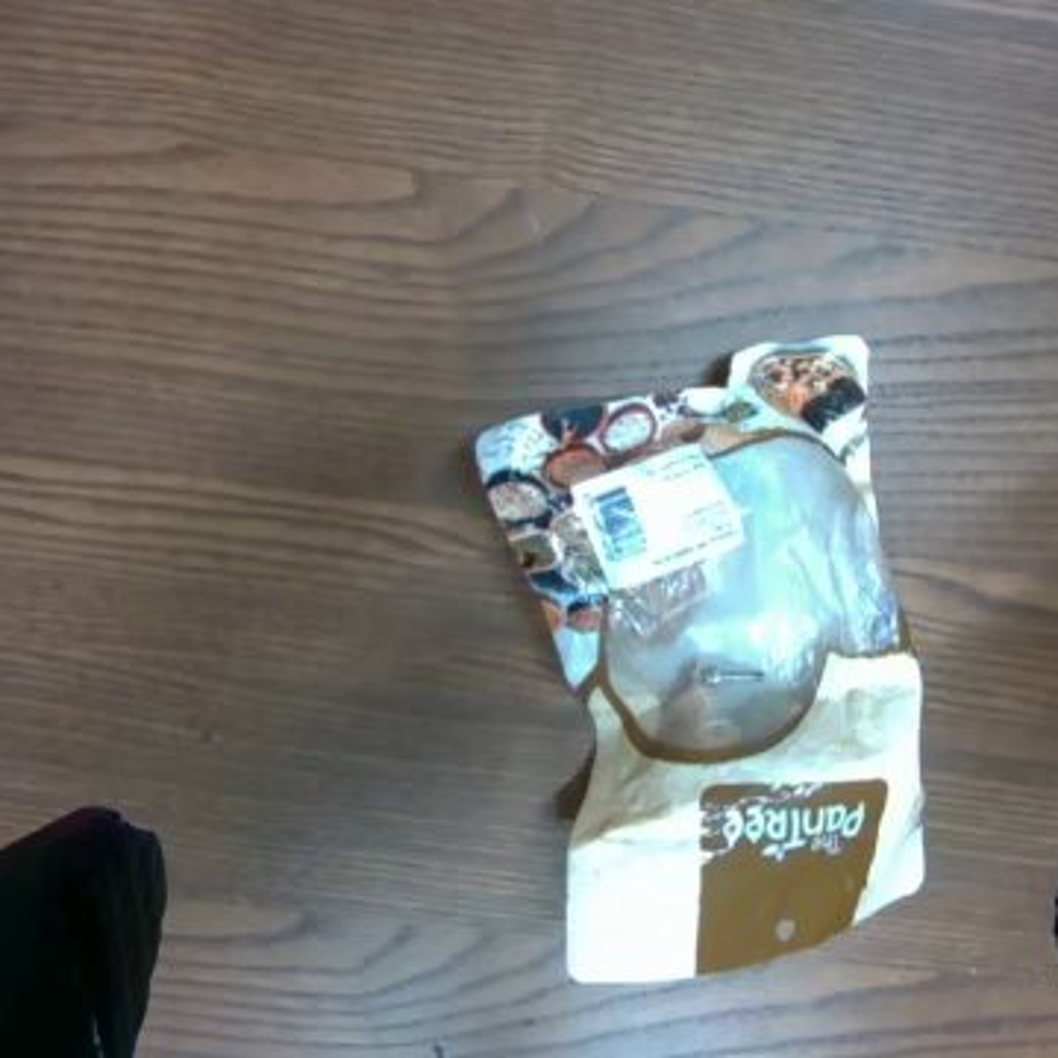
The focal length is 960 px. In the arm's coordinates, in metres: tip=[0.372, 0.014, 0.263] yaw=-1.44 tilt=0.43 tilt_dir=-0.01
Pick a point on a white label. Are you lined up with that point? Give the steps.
White label: pixel (662, 518)
Going straight down, the gripper lands at: (557, 605)
Error right in the image ≈ 0.034 m
Error up in the image ≈ 0.031 m
Image right, in the arm's axes = (cos(yaw), sin(yaw)) = (cos(-1.44), sin(-1.44)) = (0.130, -0.991)
Image up, in the arm's axes = (-sin(yaw), cos(yaw)) = (0.991, 0.130)
Move = error right × image right + error up × image up = 0.034 × (0.130, -0.991) + 0.031 × (0.991, 0.130) = (0.035, -0.030) m
Goal = tip + move = (0.372, 0.014) + (0.035, -0.030) = (0.407, -0.016) m
Distance to move = √(0.035² + (-0.030)²) = 0.046 m
Lined up (within 0.02 m)? 0.046 ≥ 0.02, so no
